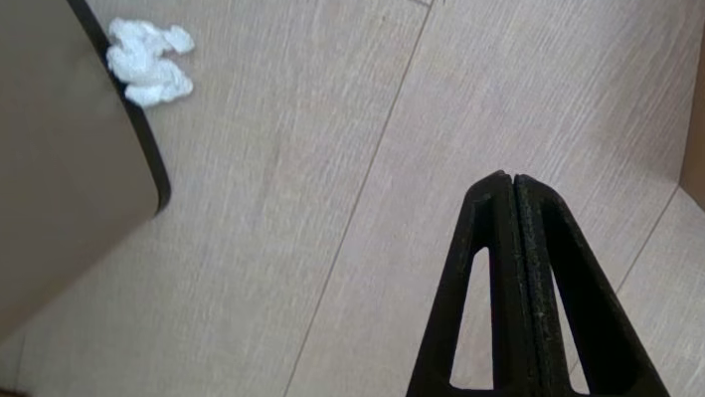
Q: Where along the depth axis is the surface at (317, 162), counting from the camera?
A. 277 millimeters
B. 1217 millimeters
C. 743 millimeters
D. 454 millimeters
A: D
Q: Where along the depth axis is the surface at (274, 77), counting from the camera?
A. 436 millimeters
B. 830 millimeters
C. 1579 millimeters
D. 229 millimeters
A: A
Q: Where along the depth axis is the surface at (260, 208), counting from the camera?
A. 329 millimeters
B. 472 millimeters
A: B
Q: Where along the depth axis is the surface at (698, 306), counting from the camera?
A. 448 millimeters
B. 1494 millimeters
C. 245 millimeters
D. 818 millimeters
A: A
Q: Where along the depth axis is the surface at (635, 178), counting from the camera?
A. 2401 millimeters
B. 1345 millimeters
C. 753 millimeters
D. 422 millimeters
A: D
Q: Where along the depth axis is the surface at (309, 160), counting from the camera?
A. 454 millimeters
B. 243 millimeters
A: A
